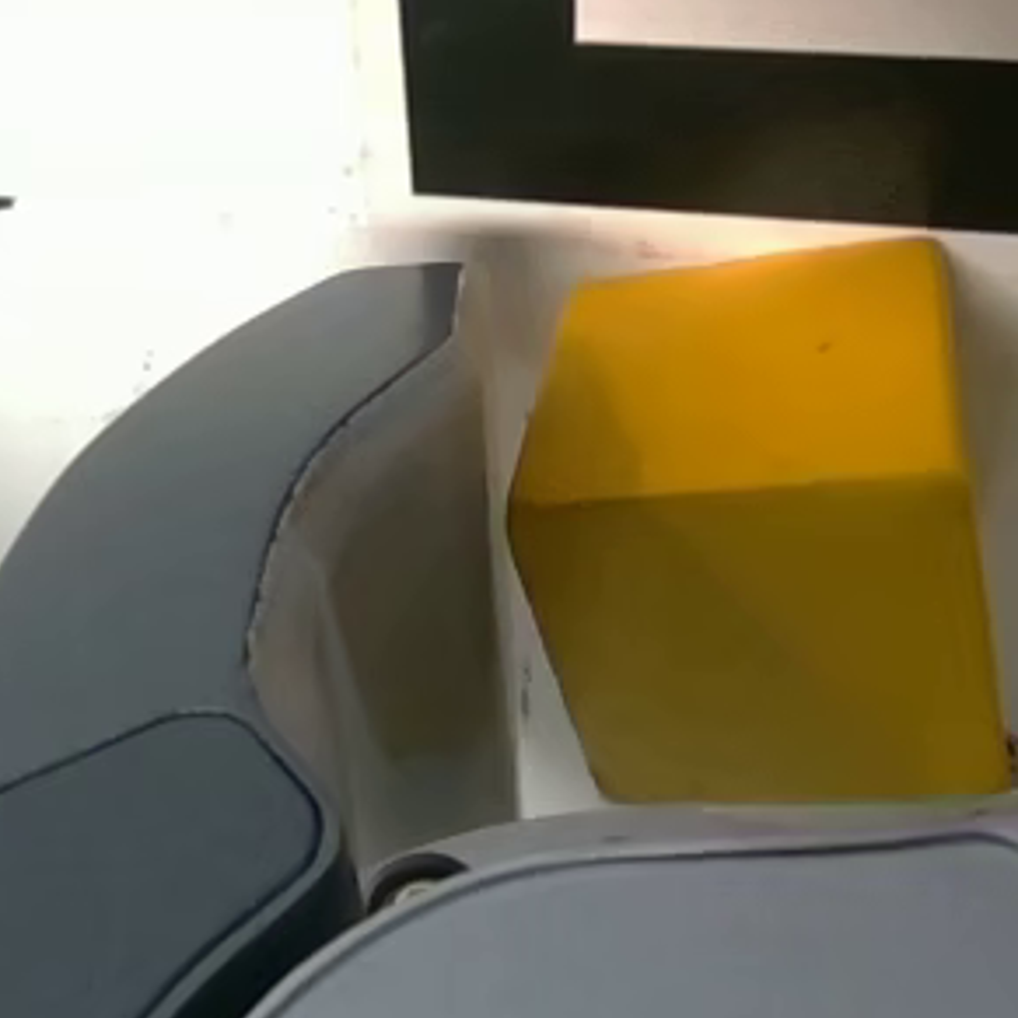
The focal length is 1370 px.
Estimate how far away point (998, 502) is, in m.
0.157
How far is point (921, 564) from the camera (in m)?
0.111
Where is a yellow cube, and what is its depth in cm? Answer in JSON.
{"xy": [746, 557], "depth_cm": 11.5}
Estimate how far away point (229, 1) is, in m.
0.143
